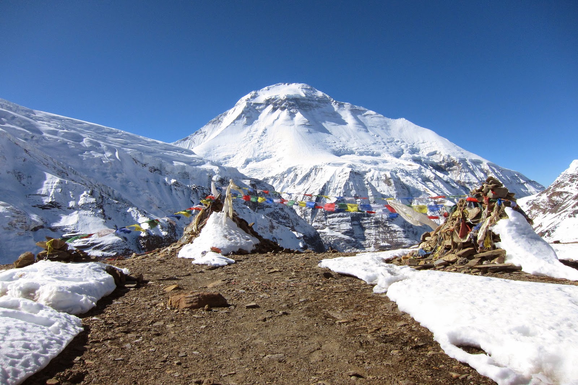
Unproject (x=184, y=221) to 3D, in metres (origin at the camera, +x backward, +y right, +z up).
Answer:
(-79.06, -24.14, -6.56)

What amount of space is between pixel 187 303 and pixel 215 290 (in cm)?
140

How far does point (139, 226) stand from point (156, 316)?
11.3 metres

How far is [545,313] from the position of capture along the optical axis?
4.10m

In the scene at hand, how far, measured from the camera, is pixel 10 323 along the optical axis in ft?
12.8

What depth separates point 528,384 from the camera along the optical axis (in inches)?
121

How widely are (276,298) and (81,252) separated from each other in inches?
291

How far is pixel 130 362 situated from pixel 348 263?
550 centimetres

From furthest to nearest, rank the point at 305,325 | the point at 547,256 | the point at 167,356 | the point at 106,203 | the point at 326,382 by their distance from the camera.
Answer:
1. the point at 106,203
2. the point at 547,256
3. the point at 305,325
4. the point at 167,356
5. the point at 326,382

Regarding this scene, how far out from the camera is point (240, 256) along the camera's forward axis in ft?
37.7

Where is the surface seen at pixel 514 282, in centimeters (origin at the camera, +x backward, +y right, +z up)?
(-567, 372, -148)

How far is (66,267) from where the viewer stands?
6.98 m

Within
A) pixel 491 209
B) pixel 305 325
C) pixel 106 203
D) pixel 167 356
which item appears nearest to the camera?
pixel 167 356

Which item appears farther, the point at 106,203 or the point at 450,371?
the point at 106,203

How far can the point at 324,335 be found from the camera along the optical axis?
174 inches

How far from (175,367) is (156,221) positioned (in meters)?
13.4

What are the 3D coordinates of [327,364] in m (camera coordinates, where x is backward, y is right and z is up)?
(-3.61, 0.40, -1.81)

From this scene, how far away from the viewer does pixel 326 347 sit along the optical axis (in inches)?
158

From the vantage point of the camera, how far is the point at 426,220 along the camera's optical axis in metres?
12.1

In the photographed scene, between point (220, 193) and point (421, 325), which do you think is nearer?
point (421, 325)

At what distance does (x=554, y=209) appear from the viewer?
62.4 meters

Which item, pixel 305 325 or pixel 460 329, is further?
pixel 305 325

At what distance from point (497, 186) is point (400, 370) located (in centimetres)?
771
